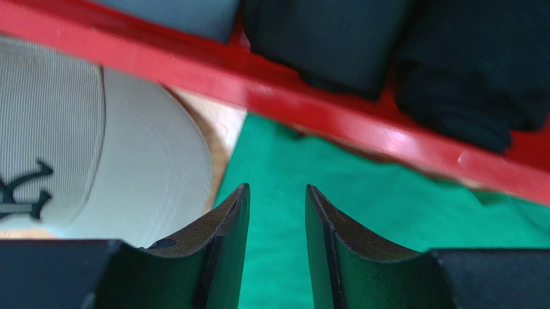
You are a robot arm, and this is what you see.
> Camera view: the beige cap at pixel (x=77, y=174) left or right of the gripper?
left
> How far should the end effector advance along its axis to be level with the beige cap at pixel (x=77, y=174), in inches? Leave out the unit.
1.1
